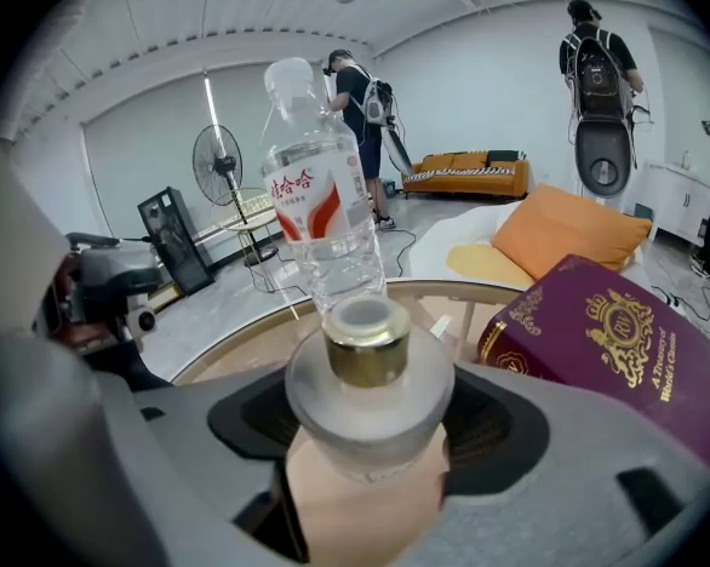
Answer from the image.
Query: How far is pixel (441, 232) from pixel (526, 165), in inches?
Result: Around 79.4 inches
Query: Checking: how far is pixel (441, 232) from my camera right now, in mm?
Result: Around 828 millimetres
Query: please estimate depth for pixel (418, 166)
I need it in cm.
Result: Around 263.9 centimetres
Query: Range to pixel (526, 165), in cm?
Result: Around 137.7 centimetres
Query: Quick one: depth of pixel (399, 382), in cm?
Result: Around 6.6 centimetres
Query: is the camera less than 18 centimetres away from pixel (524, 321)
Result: Yes
